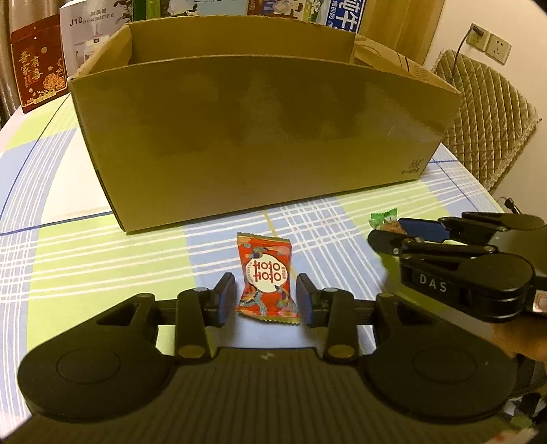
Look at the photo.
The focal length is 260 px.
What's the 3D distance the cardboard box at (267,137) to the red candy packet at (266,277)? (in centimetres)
Approx. 8.9 cm.
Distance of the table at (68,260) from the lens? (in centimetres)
Approx. 15.8 cm.
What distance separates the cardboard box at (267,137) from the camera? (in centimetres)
Approx. 15.9 cm.
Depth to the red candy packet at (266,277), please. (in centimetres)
Approx. 15.5 cm.
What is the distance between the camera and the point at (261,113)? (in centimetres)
Approx. 14.3 cm.
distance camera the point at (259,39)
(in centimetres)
Approx. 28.1 cm.
